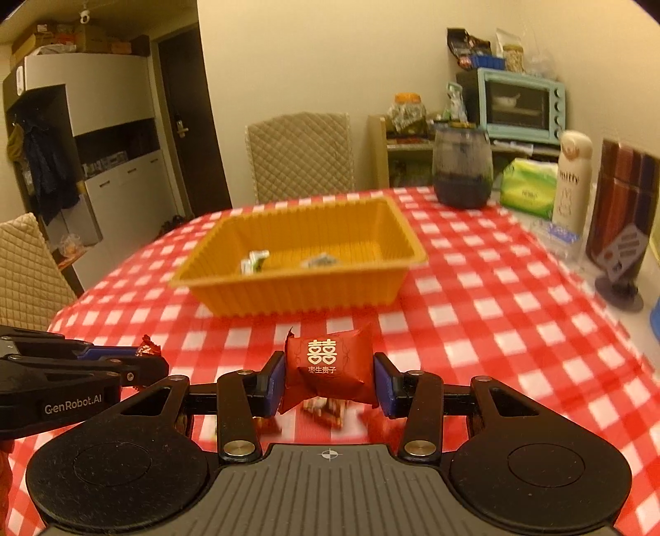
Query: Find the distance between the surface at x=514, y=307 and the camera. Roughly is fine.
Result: ~30cm
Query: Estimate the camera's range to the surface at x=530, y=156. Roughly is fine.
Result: ~101cm
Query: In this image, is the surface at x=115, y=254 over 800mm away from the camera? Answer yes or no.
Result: yes
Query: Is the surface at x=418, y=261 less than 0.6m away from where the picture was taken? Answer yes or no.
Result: yes
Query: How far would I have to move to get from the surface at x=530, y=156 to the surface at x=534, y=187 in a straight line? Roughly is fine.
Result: ~74cm
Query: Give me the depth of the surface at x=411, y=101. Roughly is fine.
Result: ~109cm
